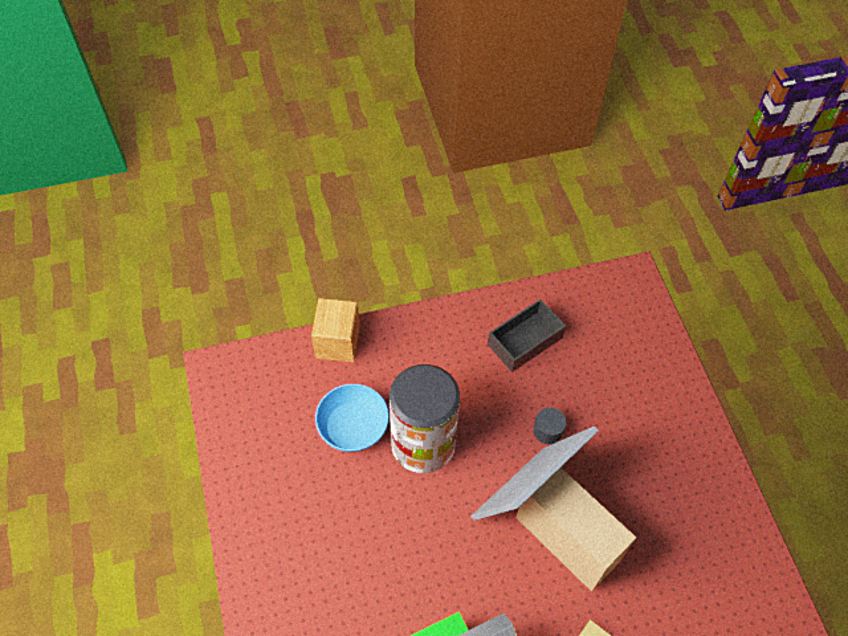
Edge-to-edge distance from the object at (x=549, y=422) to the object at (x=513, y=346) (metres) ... 0.061
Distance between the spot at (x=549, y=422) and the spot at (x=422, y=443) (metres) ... 0.151
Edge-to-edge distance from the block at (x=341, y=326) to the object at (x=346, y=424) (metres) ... 0.039
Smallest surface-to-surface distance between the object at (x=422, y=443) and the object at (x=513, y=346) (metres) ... 0.096
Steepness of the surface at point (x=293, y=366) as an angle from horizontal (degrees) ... 0
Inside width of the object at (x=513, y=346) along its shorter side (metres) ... 0.039
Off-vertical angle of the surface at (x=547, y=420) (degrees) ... 90
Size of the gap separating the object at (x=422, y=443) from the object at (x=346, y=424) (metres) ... 0.006
